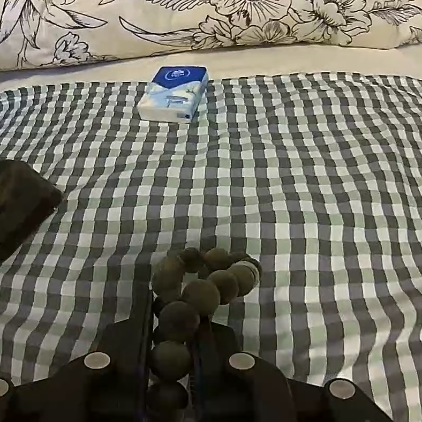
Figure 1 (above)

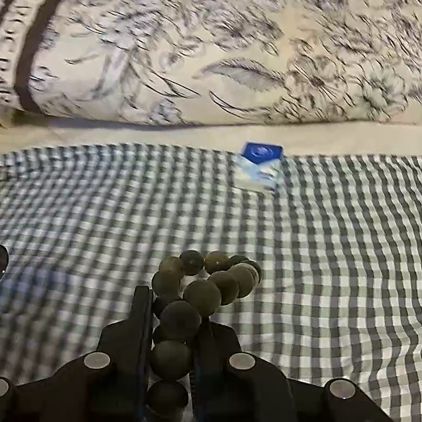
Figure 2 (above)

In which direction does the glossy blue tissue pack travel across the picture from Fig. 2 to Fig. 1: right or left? Left.
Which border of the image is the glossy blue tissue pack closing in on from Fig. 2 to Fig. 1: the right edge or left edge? Left edge.
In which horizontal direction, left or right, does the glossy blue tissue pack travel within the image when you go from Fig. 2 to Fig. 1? Left.
